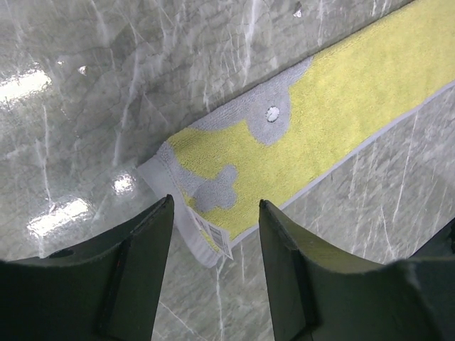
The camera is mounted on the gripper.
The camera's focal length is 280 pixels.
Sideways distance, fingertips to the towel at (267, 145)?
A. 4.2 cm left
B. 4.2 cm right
B
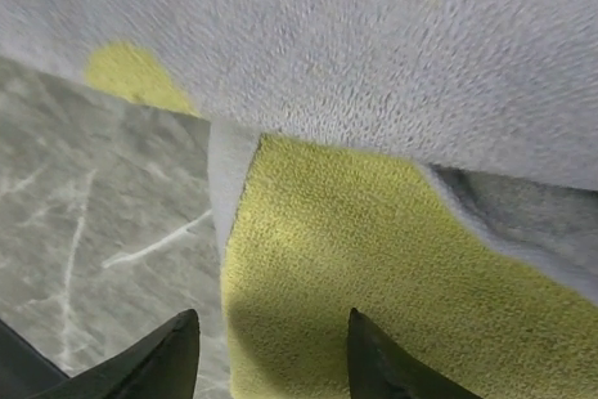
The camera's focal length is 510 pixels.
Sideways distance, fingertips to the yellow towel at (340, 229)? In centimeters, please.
1.9 cm right.
